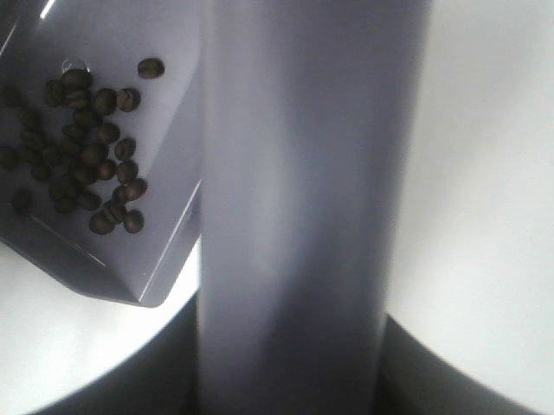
camera-to-pan at [164, 251] distance (metres)	0.193
lens-to-beans at [83, 147] distance (metres)	0.180
estimated 3D distance, the beans at [83, 147] to the pan at [164, 251] (metres)	0.055
